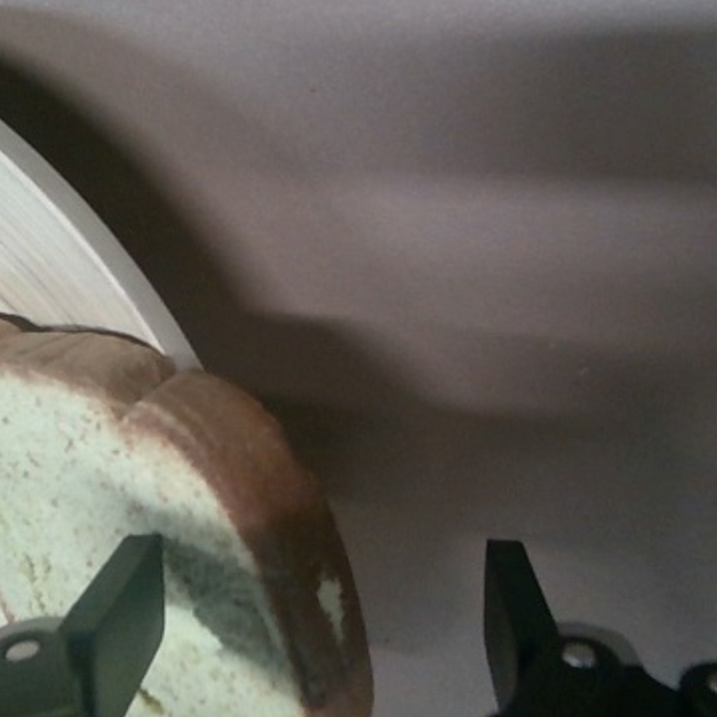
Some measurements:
What direction, left or right, puts the gripper in line with the bread?
Left

What's the gripper-frame vertical offset between the gripper's line and the bread (metres)?
0.028 meters up

